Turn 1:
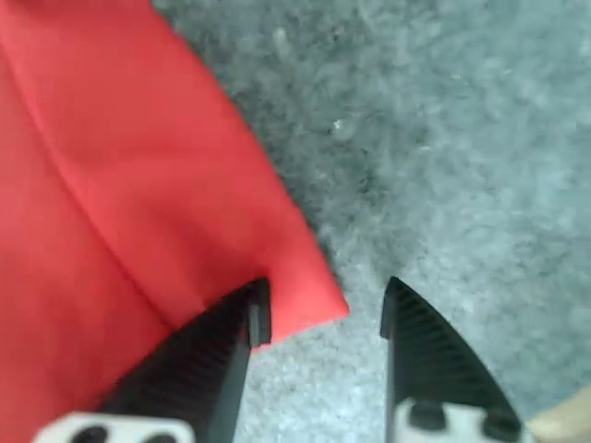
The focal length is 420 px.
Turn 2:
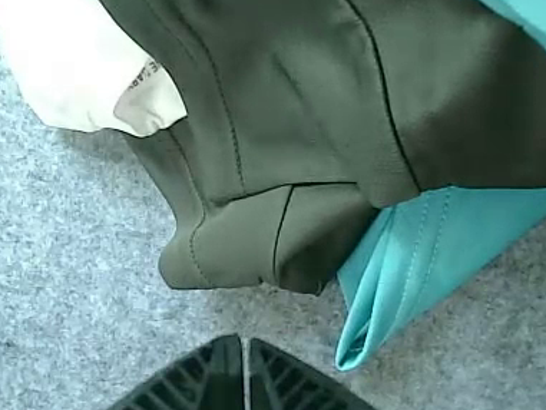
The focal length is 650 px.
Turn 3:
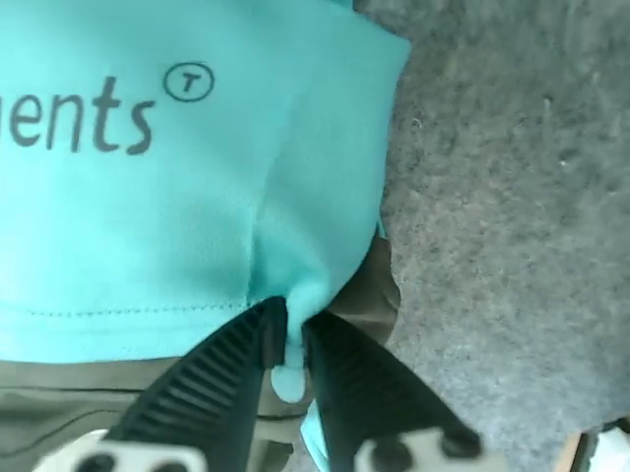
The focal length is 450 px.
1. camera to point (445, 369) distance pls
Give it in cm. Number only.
18.5
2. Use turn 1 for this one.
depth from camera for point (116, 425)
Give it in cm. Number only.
7.3
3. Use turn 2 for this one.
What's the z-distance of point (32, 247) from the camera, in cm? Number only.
26.1
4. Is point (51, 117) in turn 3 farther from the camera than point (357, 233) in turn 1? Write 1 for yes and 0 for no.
0
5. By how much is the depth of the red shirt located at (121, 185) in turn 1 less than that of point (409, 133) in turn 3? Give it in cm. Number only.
3.5
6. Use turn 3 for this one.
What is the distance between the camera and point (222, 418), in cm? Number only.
8.5
